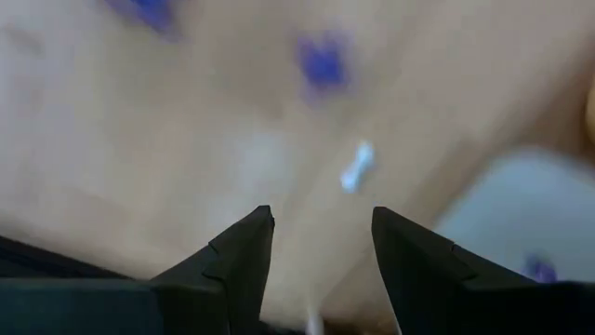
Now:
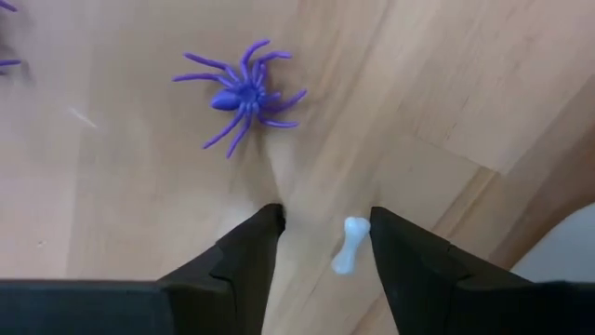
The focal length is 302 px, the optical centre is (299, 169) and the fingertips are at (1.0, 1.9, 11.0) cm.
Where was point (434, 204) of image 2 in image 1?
[425, 159]
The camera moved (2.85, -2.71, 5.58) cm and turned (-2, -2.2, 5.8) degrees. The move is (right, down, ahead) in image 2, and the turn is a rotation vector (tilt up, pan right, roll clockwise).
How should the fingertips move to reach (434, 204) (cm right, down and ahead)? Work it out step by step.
Match in image 1: (425, 159)
Lens distortion: small
Corrected for the turn = (425, 159) rotated by (2, 2.2, -5.8) degrees = (437, 135)
Shift in y = 135 - 204 = -69 px
Pixels from centre = 135 - 169 = -34 px
Depth = (focal length * move down - pixels from centre * move ahead) / shift = (302 * (-2.71) - (-34) * 5.58) / (-69) = (-818.42 - (-189.72)) / (-69) = -628.7 / (-69) = 9.1 cm
Right of the camera = (x - centre x) * depth / focal length = (434 - 299) * 9.1 / 302 = 4.1 cm
Down from the camera = (y - centre y) * depth / focal length = (204 - 169) * 9.1 / 302 = 1.1 cm
From the fingertips = (right, down, depth) - fingertips = (4.1, 1.1, 9.1) - (1.0, 1.9, 11.0) = (3.1, -0.8, -1.9) cm
Between the fingers? maybe
